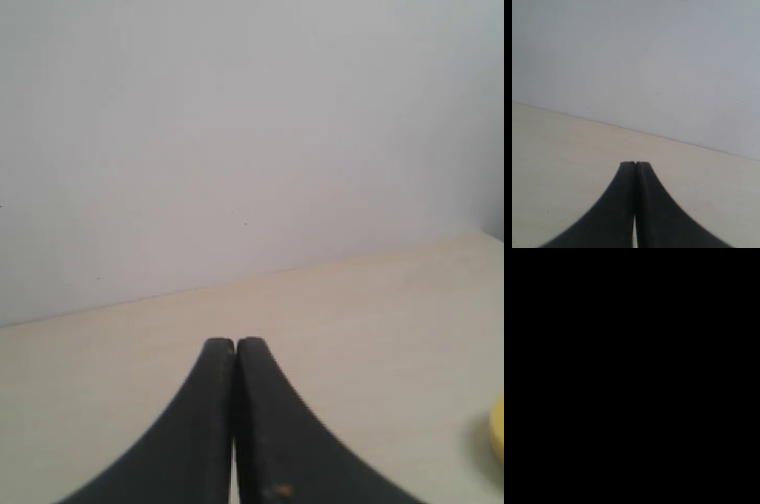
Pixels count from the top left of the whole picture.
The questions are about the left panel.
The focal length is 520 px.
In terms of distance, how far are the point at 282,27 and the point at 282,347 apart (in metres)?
0.361

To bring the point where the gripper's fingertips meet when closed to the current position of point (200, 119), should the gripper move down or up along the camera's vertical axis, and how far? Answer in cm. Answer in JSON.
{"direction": "up", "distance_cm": 18.9}

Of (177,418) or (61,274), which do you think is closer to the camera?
(177,418)

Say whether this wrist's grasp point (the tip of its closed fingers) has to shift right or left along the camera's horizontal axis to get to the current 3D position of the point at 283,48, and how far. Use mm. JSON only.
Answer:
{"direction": "right", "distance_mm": 40}

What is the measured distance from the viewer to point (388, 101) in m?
0.646

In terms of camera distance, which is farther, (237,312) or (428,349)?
(237,312)

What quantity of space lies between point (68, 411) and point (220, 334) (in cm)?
17.7

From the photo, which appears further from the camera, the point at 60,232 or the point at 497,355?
the point at 60,232

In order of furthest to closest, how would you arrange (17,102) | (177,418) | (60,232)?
(60,232)
(17,102)
(177,418)

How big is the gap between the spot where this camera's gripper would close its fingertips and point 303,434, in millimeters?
44

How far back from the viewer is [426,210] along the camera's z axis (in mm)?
719

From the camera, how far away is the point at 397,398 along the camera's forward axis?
0.459 metres

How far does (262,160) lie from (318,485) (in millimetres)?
603

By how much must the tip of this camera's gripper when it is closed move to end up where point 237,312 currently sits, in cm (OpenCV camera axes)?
(-1.4, 4.5, 51.2)

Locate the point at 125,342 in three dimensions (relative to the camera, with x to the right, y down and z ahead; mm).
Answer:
(-148, 106, 606)

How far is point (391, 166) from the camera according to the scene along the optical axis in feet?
2.242

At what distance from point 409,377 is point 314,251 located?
26.8cm

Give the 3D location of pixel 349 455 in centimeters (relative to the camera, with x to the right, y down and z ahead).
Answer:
(1.3, 2.8, 7.4)

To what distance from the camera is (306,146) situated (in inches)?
25.72

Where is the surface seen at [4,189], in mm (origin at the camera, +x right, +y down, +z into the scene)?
(-298, -75, 614)

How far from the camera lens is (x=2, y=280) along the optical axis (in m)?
0.662

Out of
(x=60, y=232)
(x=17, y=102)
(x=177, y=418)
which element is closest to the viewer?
(x=177, y=418)

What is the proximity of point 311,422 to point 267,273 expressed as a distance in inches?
25.08

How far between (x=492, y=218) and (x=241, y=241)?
0.356m

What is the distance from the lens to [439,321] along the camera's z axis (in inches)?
21.93

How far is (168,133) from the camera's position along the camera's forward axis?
61.8cm

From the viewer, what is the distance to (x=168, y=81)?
23.37 inches
